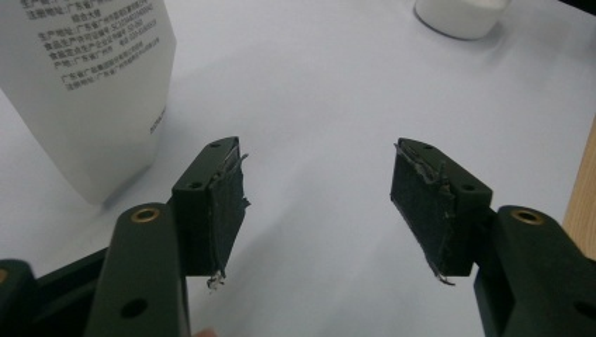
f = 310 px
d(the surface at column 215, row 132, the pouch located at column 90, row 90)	2.8 inches.
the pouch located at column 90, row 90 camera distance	4.2 inches.
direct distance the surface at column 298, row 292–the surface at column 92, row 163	3.9 inches.
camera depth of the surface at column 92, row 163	4.8 inches.
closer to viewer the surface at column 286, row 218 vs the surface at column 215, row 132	The surface at column 286, row 218.
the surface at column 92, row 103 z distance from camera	4.3 inches.
